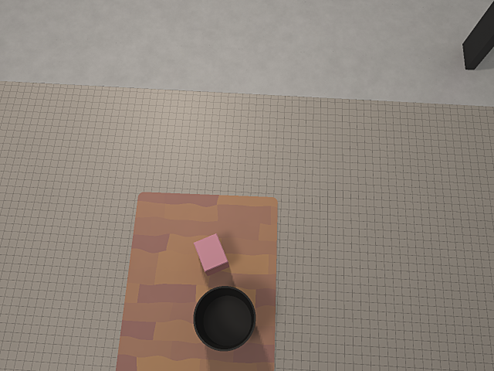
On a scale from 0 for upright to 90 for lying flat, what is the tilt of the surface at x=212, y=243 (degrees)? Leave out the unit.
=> 90
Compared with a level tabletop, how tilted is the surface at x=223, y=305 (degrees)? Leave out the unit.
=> 0
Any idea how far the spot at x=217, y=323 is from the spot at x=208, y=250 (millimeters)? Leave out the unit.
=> 122
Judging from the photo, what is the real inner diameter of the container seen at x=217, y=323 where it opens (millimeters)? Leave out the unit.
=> 86
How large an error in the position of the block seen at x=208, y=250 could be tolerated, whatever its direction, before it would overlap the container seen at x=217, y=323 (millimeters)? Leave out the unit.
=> 36
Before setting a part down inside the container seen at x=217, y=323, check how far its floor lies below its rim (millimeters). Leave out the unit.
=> 91
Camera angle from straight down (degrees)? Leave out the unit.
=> 19
